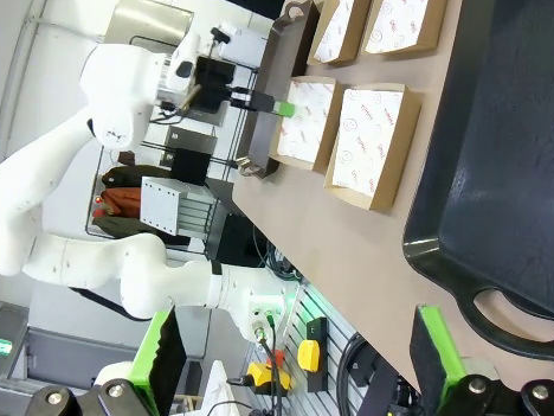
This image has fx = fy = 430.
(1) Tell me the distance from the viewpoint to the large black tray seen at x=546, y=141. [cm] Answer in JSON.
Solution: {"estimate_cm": 28.0}
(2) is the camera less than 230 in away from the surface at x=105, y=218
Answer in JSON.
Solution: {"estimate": true}
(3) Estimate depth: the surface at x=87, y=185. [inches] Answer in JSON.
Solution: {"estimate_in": 154.4}
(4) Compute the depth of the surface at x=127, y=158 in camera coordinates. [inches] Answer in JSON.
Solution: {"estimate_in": 155.9}
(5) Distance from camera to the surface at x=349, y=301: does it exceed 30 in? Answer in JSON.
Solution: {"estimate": false}
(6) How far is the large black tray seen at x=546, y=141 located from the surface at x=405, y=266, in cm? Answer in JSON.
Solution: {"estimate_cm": 19.8}
